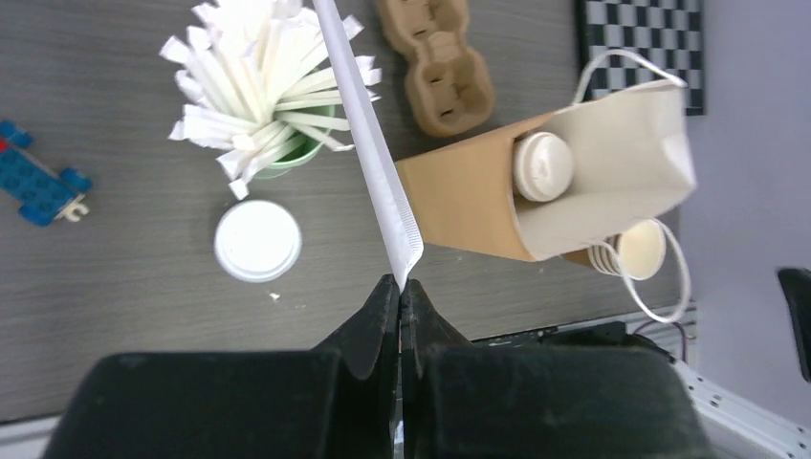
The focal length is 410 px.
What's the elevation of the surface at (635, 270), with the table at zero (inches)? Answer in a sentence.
The surface at (635, 270) is 5.7 inches above the table.
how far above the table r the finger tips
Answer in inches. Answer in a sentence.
The fingertips are 15.8 inches off the table.
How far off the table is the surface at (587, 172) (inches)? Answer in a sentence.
The surface at (587, 172) is 5.4 inches above the table.
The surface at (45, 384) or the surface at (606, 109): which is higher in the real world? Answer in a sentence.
The one that's higher is the surface at (606, 109).
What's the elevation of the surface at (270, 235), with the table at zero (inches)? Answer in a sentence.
The surface at (270, 235) is 1.9 inches above the table.
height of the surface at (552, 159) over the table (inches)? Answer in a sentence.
Relative to the table, the height of the surface at (552, 159) is 4.9 inches.
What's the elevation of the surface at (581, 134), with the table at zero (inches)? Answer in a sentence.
The surface at (581, 134) is 5.7 inches above the table.
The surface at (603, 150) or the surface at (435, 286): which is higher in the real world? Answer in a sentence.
Of the surface at (603, 150) and the surface at (435, 286), the surface at (603, 150) is higher.
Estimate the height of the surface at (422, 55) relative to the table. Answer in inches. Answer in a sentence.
Relative to the table, the height of the surface at (422, 55) is 2.5 inches.
